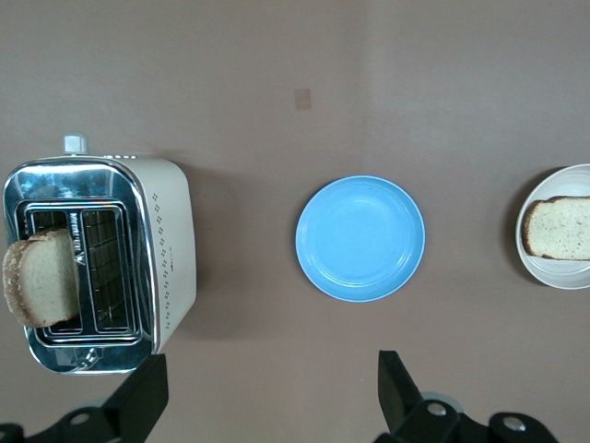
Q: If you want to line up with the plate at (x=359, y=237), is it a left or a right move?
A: Right
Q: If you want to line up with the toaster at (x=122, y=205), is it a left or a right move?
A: Left
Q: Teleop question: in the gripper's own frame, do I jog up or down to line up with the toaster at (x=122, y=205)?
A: Up
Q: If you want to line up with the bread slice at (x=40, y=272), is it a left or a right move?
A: Left
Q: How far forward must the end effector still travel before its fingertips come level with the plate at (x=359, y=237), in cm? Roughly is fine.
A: 40 cm
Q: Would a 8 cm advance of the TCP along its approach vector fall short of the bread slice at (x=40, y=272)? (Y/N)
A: Y
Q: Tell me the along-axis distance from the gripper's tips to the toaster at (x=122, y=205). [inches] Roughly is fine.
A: 8 in
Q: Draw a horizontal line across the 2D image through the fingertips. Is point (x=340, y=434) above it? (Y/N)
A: N
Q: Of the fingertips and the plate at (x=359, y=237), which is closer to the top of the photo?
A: The plate at (x=359, y=237)
